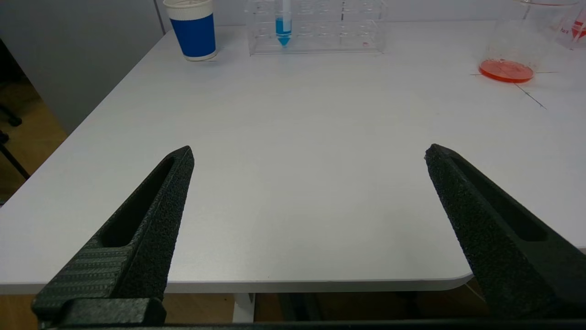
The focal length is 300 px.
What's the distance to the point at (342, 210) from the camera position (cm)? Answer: 26.3
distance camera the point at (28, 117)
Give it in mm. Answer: 1858
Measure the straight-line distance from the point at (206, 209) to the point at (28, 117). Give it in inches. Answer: 89.4
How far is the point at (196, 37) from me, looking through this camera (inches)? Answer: 19.3
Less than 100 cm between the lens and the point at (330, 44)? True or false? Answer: true
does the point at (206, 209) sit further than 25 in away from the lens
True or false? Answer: false
